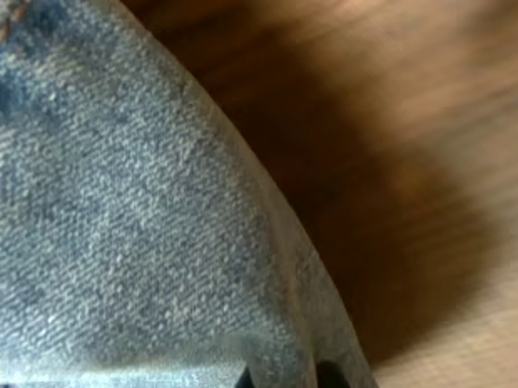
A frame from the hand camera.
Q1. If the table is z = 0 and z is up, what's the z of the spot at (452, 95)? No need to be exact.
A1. about 0cm

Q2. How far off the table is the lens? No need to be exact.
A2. about 11cm

